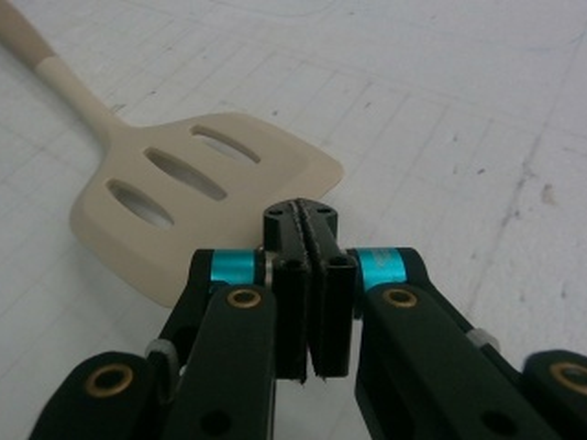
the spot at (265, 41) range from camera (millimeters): 230
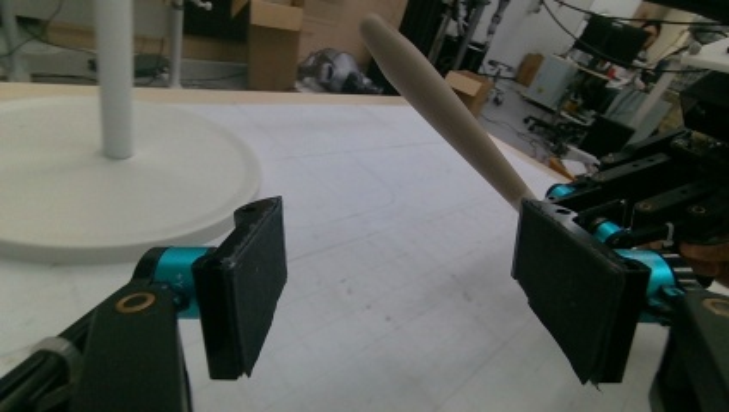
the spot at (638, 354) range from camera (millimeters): 283
